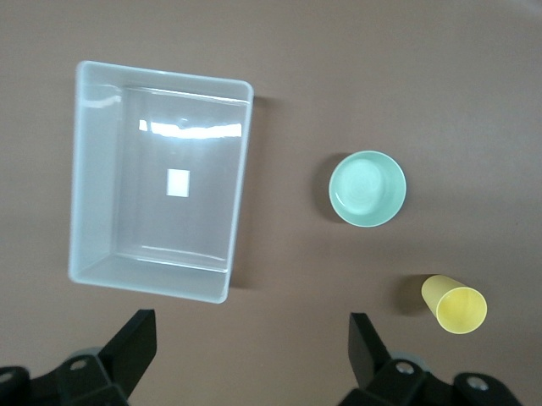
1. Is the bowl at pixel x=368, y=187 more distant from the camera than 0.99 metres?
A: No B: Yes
A
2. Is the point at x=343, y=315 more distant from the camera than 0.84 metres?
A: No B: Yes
A
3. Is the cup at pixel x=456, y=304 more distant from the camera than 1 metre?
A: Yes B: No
B
